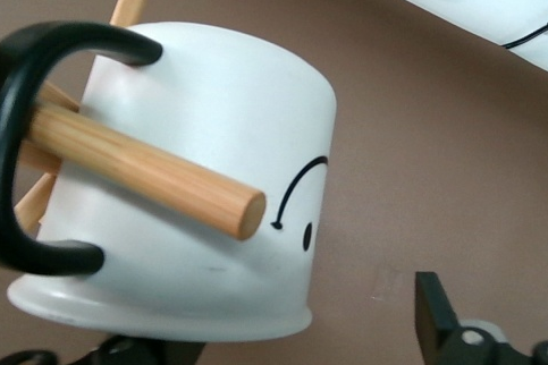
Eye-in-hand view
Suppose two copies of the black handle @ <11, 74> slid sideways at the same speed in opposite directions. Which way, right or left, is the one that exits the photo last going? right
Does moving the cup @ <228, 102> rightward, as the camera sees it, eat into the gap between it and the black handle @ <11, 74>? no
